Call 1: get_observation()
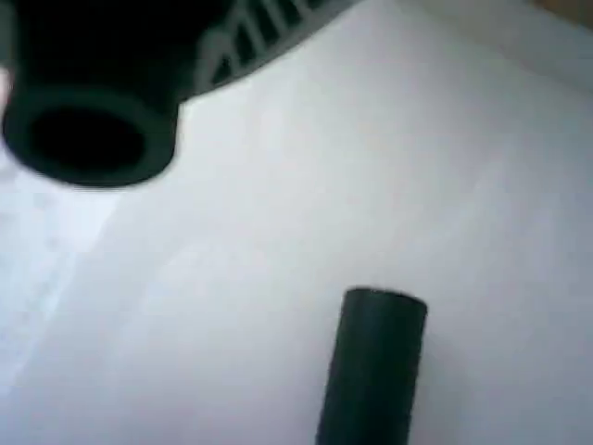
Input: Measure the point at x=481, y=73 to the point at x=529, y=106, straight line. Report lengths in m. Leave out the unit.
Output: 0.03
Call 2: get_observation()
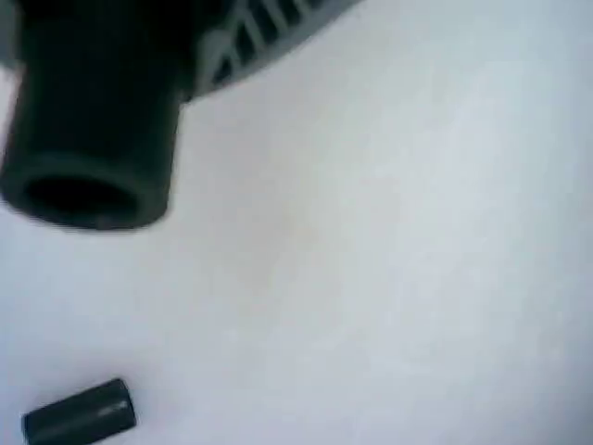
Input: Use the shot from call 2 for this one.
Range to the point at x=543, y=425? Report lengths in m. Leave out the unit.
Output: 0.23
